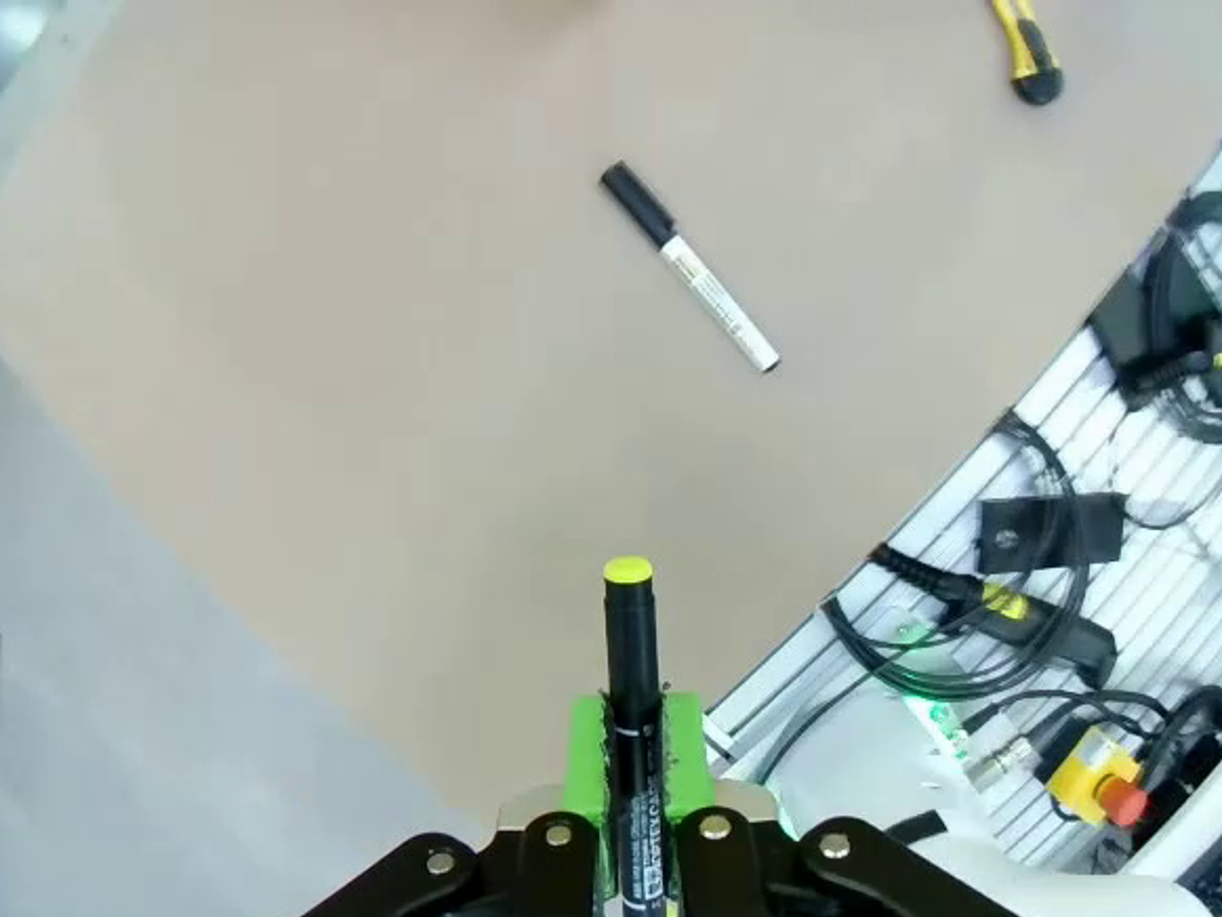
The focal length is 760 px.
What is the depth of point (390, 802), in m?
1.463
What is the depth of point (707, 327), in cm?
39.9
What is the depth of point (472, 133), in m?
0.375
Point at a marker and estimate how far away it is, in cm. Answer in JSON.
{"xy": [625, 188], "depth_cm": 37.4}
